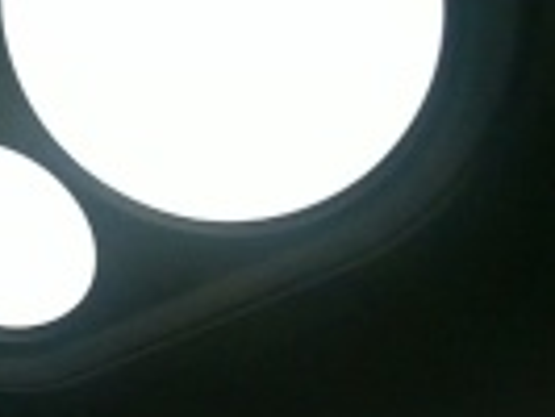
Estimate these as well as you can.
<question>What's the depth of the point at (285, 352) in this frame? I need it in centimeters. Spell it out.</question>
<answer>eight centimetres</answer>
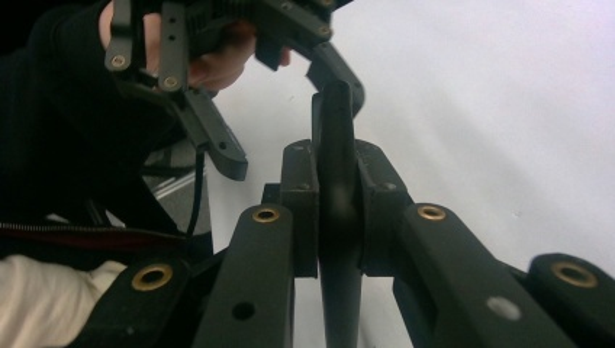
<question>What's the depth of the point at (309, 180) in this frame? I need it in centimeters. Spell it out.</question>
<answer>eight centimetres</answer>
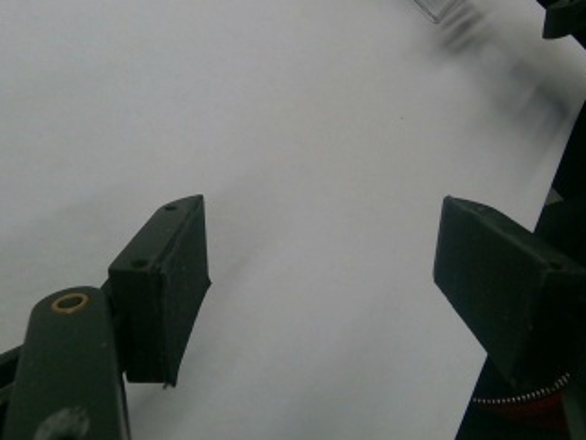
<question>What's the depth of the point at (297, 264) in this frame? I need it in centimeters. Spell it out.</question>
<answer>seventeen centimetres</answer>
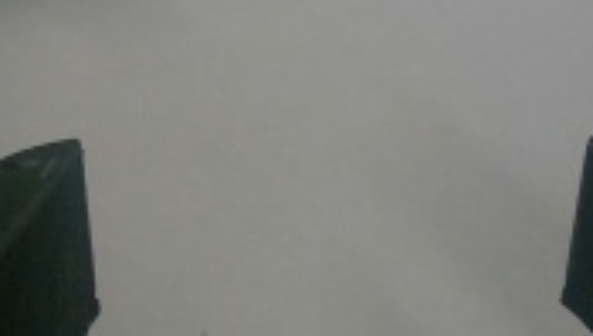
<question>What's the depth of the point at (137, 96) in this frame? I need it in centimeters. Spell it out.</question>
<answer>twenty-six centimetres</answer>
